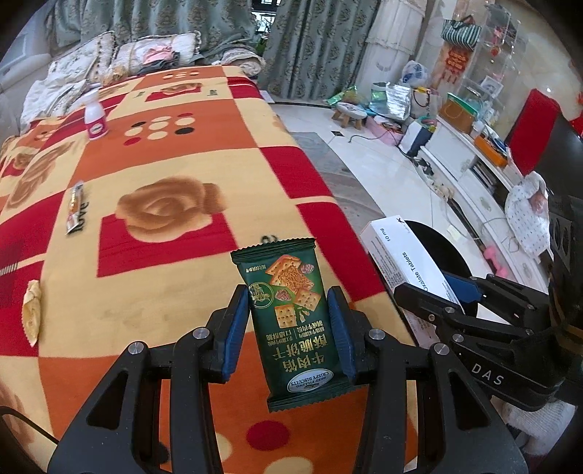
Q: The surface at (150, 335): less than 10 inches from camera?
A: yep
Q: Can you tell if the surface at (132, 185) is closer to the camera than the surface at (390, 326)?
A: nope
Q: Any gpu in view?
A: nope
